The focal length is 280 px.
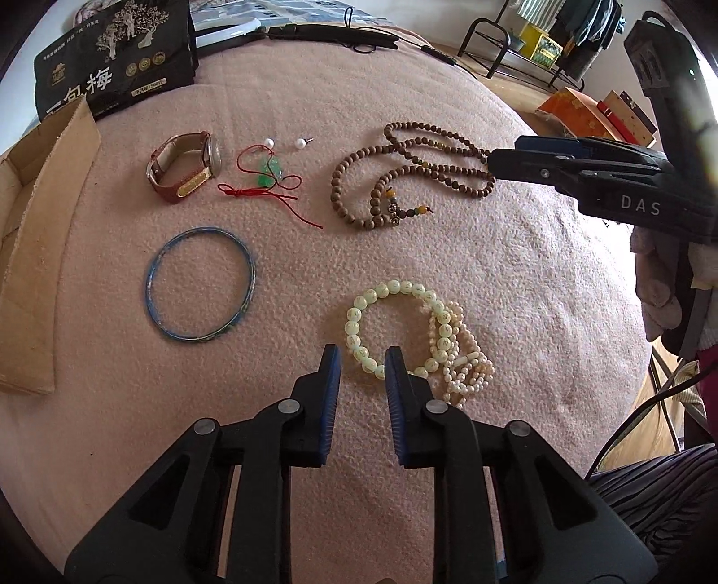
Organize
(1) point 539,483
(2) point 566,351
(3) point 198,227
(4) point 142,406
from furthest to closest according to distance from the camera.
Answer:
(2) point 566,351 → (3) point 198,227 → (4) point 142,406 → (1) point 539,483

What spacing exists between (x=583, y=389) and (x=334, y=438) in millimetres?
205

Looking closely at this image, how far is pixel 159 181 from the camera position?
15.8 cm

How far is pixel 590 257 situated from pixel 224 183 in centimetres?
35.8

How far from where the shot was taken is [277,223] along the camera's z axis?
0.163 meters

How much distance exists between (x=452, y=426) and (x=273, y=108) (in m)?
0.269

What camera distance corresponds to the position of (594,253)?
23.4 centimetres

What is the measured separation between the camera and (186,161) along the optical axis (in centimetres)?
16.9

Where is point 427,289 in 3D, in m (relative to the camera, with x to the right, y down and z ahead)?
(0.042, 0.004, 0.166)

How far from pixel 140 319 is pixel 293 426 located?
12.1 centimetres

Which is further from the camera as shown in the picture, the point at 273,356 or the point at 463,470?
the point at 273,356

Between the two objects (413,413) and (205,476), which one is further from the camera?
(413,413)

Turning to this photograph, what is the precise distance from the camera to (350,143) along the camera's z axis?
0.672ft

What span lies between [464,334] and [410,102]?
0.250 metres

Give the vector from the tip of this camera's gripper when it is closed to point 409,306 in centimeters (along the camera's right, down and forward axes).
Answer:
(2.9, -2.1, 2.9)

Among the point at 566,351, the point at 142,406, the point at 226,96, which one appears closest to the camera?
the point at 142,406

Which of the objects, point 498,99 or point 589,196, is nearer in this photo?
point 589,196

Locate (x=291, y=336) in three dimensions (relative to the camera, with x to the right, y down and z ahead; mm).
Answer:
(-36, 28, 139)

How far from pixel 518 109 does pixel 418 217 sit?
155.9 centimetres

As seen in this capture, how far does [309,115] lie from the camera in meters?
0.213

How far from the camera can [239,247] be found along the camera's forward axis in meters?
0.152

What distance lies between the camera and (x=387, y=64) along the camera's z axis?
0.995ft

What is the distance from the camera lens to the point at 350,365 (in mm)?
140

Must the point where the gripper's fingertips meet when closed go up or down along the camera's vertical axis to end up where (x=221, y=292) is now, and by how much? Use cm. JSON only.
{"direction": "up", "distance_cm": 2.9}

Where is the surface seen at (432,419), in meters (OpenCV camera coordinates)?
(0.020, 0.038, 0.069)

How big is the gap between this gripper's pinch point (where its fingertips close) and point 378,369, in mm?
16

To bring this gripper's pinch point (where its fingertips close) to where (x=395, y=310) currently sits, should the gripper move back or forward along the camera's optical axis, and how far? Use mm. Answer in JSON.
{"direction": "forward", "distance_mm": 26}
